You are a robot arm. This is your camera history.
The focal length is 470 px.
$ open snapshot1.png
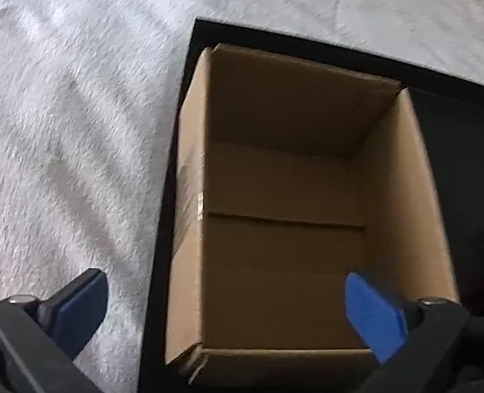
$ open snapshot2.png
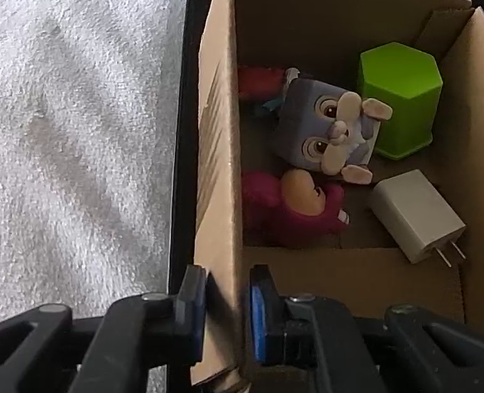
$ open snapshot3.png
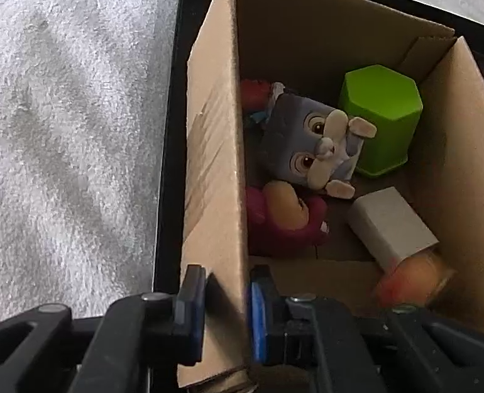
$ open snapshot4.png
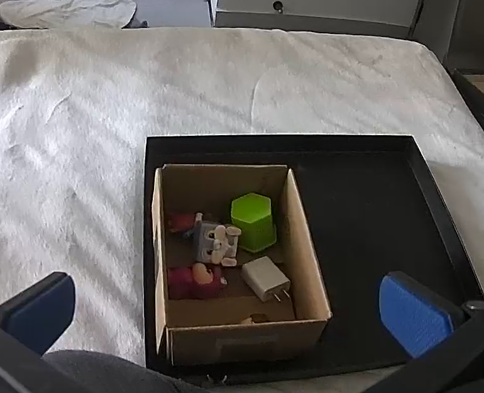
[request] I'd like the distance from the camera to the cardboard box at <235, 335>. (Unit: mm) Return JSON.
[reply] {"value_mm": 401}
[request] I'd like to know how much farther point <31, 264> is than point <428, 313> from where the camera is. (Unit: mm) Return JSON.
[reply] {"value_mm": 411}
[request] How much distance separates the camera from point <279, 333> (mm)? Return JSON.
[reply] {"value_mm": 408}
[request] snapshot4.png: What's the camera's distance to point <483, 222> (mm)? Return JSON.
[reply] {"value_mm": 626}
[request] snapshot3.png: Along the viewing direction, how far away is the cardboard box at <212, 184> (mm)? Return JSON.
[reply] {"value_mm": 171}
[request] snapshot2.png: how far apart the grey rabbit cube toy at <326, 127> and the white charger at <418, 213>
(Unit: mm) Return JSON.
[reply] {"value_mm": 69}
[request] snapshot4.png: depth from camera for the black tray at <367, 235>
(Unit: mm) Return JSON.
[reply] {"value_mm": 602}
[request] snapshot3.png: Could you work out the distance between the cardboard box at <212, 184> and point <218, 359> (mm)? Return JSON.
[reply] {"value_mm": 64}
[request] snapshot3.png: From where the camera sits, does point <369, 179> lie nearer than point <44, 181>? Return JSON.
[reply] {"value": false}
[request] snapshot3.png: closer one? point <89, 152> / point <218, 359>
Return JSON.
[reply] {"value": "point <218, 359>"}
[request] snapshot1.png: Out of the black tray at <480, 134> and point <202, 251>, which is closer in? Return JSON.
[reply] {"value": "point <202, 251>"}
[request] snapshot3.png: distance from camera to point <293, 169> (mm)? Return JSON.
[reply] {"value_mm": 234}
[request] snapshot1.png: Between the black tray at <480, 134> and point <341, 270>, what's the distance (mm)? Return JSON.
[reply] {"value_mm": 256}
